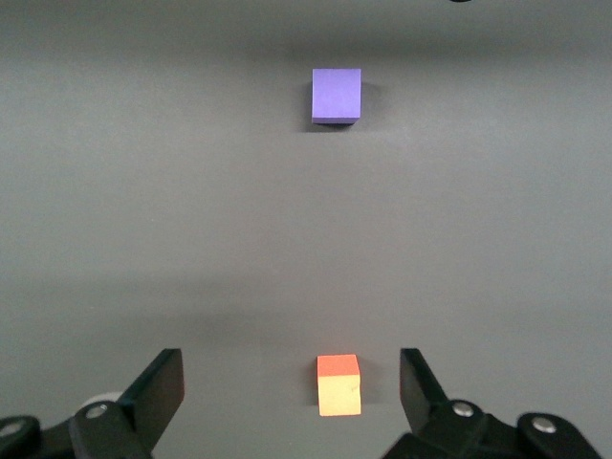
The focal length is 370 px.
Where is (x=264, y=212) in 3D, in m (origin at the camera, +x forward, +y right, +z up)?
(0.548, -0.065, 0.027)

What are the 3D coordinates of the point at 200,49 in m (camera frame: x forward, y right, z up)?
(0.514, -0.151, 0.254)

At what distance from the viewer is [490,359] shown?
0.580m

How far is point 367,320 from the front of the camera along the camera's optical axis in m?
0.572

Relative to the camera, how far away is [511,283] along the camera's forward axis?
56.1 centimetres

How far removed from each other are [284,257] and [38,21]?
1.561ft

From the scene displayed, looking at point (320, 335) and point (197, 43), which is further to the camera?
point (320, 335)

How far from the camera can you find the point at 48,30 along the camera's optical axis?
0.511m

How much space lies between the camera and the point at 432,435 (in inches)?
3.76

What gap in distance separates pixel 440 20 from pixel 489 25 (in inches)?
2.67

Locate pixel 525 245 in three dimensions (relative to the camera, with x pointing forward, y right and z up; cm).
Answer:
(55.2, 32.6, -2.2)

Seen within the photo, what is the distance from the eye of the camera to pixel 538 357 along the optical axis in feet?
1.898

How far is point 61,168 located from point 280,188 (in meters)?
0.325

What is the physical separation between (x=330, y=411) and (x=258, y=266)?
0.236 meters

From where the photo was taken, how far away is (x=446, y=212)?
0.545m

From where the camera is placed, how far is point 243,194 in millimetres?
544

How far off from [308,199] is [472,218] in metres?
0.245

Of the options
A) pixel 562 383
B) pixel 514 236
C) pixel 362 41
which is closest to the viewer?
pixel 362 41

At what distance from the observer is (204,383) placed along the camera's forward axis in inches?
23.28

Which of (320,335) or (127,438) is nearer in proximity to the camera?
(127,438)

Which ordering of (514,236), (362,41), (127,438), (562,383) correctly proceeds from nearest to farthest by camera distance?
(127,438), (362,41), (514,236), (562,383)

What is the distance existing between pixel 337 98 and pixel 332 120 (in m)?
0.032

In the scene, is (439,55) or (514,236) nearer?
(439,55)
